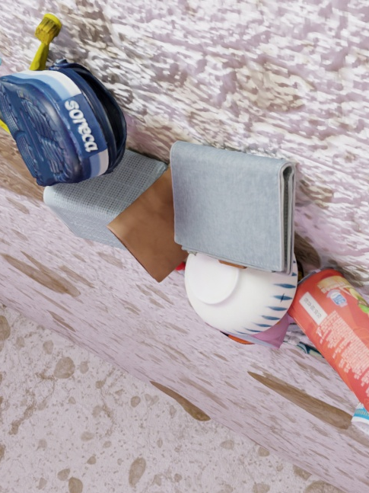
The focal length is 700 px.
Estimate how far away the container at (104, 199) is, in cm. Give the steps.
Edge pixels: (130, 150), (84, 238)
Real size: about 10.5 cm
Apparent size = sqrt((130 - 84)^2 + (238 - 150)^2) = 99 px
Depth = focal length * real size / apparent size = 700 * 10.5 / 99 = 74.2 cm
